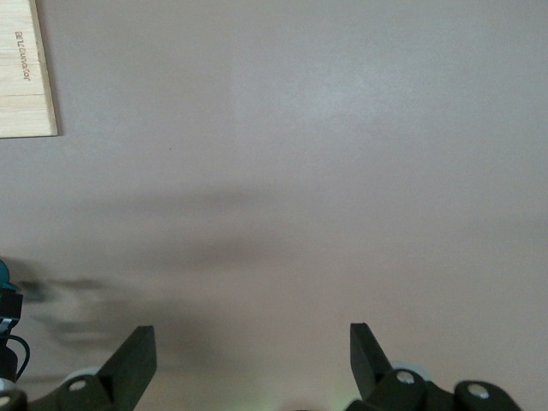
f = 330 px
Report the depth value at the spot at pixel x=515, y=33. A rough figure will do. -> approximately 0.50 metres
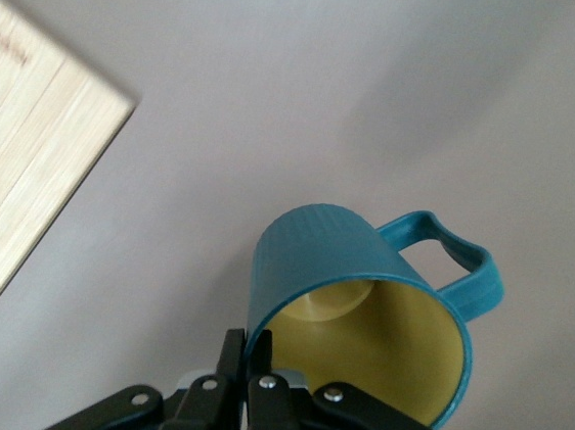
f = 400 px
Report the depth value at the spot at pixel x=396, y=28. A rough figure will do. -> approximately 0.34 metres
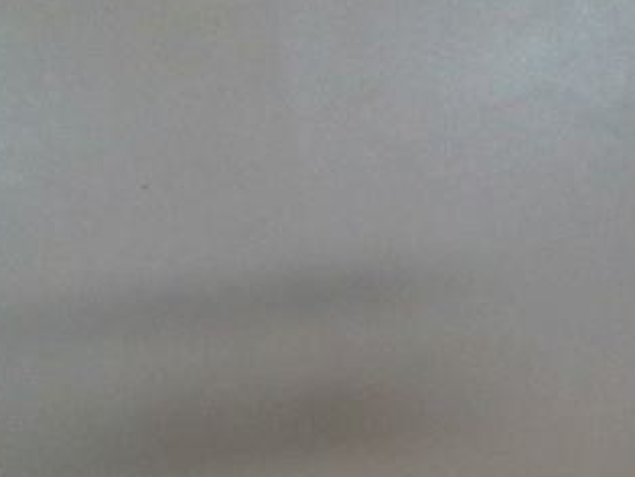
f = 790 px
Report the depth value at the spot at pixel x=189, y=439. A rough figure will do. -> approximately 0.60 metres
